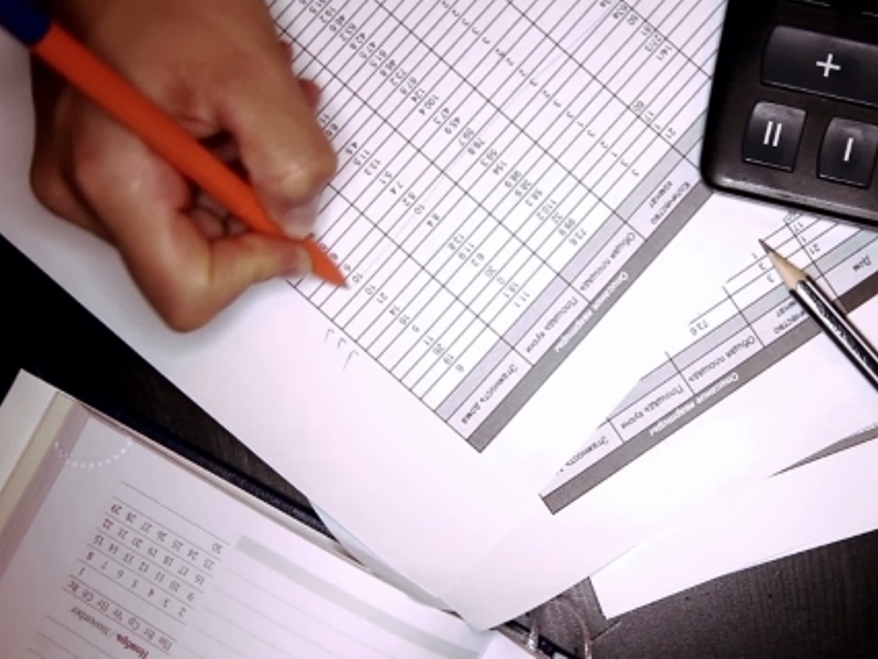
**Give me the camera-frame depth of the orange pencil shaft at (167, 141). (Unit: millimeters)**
I'd say 369 mm.

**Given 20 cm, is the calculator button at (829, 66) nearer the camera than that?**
No.

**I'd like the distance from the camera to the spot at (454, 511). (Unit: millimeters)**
410 mm from the camera.

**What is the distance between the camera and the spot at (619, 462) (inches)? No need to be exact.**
I'd estimate 16 in.

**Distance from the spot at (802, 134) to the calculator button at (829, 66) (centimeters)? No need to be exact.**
I'd say 2 cm.

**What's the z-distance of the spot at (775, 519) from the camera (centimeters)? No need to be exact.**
About 41 cm.

